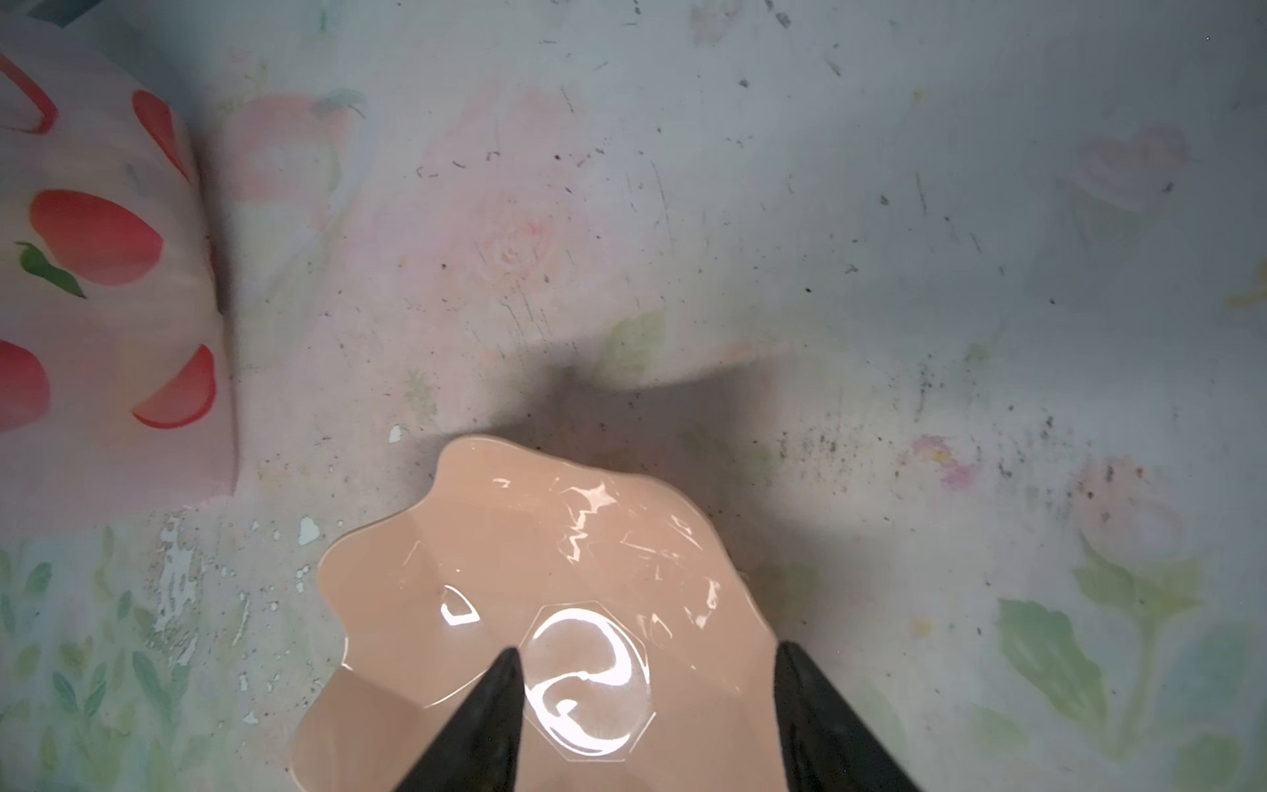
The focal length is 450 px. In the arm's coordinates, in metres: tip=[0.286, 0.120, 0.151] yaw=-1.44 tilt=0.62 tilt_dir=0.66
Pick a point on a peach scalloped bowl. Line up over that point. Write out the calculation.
Peach scalloped bowl: at (561, 559)
Going straight down, the gripper lands at: (712, 566)
Gap right in the picture ≈ -0.090 m
Gap up in the picture ≈ -0.013 m
Picture right, in the arm's axes = (cos(yaw), sin(yaw)) = (cos(-1.44), sin(-1.44)) = (0.130, -0.991)
Picture up, in the arm's axes = (-sin(yaw), cos(yaw)) = (0.991, 0.130)
Move = gap right × picture right + gap up × picture up = -0.090 × (0.130, -0.991) + (-0.013) × (0.991, 0.130) = (-0.025, 0.087) m
Target = tip + move = (0.286, 0.120) + (-0.025, 0.087) = (0.261, 0.207) m
Length of the move = √((-0.025)² + 0.087²) = 0.091 m
Lined up to begin with (within 0.02 m)? 0.091 ≥ 0.02, so no
